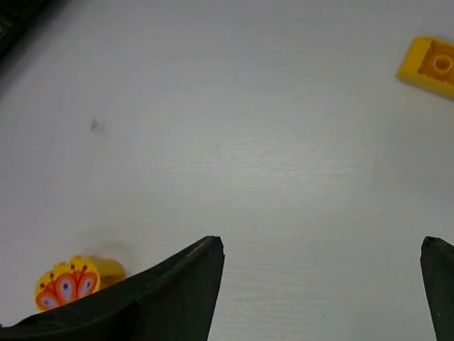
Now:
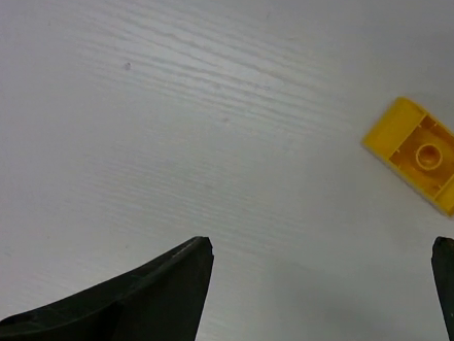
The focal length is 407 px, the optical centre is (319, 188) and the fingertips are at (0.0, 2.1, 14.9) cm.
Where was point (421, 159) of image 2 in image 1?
[438, 67]
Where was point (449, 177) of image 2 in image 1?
out of view
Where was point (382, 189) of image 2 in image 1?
[420, 103]
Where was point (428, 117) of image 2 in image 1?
[434, 41]
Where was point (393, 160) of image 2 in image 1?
[420, 72]
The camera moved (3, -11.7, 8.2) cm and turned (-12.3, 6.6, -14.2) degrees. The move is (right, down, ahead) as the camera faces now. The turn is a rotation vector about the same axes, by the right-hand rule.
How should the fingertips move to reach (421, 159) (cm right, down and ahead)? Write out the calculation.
Match in image 1: (438, 67)
Lens distortion: small
Without the rotation = (438, 67) rotated by (12.3, -6.6, 14.2) degrees = (435, 1)
Parallax in y = 1 − 159 = -158 px
Pixels from centre = 1 − 188 = -187 px
Depth = (focal length × move down − pixels from centre × move ahead) / parallax = (407 × (-11.7) − (-187) × 8.2) / (-158) = (-4761.9 − (-1533.4)) / (-158) = -3228.5 / (-158) = 20.4 cm
Right of the camera = (x − centre x) × depth / focal length = (421 − 319) × 20.4 / 407 = 5.1 cm
Down from the camera = (y − centre y) × depth / focal length = (159 − 188) × 20.4 / 407 = -1.5 cm
From the fingertips = (right, down, depth) − fingertips = (5.1, -1.5, 20.4) − (0.0, 2.1, 14.9) = (5.1, -3.6, 5.5) cm
If I closed now, would that point be between the fingertips? no
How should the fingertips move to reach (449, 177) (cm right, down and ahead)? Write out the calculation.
Match in image 1: out of view, so can't triangulate
Depth by eye ≈ 20.1 cm
Right of the camera = (x − centre x) × depth / focal length = (449 − 319) × 20.1 / 407 = 6.4 cm
Down from the camera = (y − centre y) × depth / focal length = (177 − 188) × 20.1 / 407 = -0.5 cm
From the fingertips = (right, down, depth) − fingertips = (6.4, -0.5, 20.1) − (0.0, 2.1, 14.9) = (6.4, -2.6, 5.2) cm
If I closed now, would that point be between the fingertips? no
